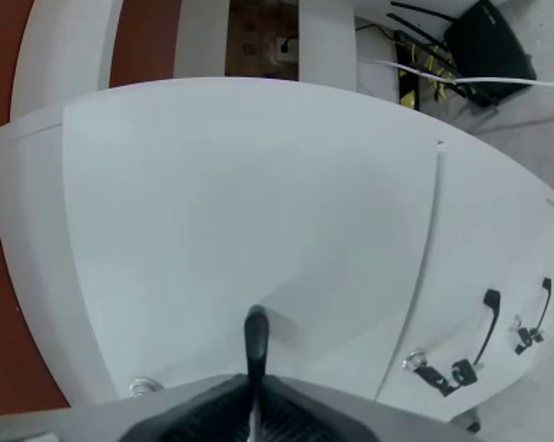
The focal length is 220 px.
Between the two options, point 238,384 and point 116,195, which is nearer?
point 238,384

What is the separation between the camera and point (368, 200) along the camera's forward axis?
10.4 cm

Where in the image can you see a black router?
(488,42)

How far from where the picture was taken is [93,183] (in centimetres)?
9.5

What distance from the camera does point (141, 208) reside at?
4.19 inches

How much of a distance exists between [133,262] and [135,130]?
0.074m

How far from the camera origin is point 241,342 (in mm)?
111

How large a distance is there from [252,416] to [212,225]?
103 mm

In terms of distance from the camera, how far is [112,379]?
100 millimetres

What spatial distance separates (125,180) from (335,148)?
0.108 m

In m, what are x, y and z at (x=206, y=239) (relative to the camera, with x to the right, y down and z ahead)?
(-0.037, 0.009, 0.111)

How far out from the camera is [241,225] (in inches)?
4.27

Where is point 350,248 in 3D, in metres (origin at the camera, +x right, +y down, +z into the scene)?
(0.036, 0.013, 0.106)

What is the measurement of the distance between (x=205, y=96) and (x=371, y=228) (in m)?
0.098

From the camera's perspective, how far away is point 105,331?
102mm

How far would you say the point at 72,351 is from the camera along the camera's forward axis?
0.092 meters

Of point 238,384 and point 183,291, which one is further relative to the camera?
point 183,291
